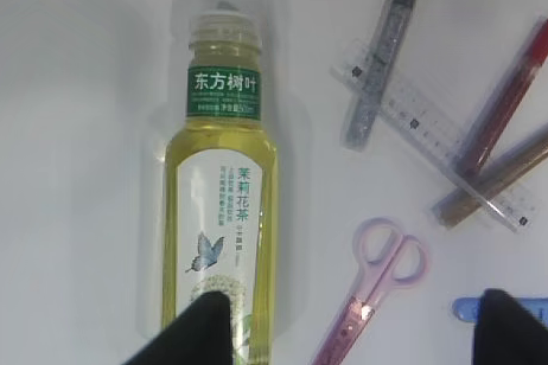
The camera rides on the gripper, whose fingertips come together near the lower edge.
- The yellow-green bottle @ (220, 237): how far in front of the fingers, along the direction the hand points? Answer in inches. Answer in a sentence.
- The forward distance from the fingertips along the tool axis to the yellow-green bottle @ (220, 237) is 6.8 in.
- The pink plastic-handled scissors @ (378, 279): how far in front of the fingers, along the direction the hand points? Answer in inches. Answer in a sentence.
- The forward distance from the fingertips along the tool axis to the pink plastic-handled scissors @ (378, 279) is 9.3 in.
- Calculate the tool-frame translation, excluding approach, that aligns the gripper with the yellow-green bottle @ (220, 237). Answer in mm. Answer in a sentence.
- To center the yellow-green bottle @ (220, 237) on the tool axis, the gripper moves 68 mm to the left and 63 mm down.
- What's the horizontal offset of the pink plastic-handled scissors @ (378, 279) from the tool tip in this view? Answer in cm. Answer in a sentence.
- The off-center distance of the pink plastic-handled scissors @ (378, 279) from the gripper centerline is 1.9 cm to the right.
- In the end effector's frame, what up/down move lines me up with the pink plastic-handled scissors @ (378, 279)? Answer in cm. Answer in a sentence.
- The up/down offset of the pink plastic-handled scissors @ (378, 279) from the tool axis, in the gripper frame, is 12.5 cm down.
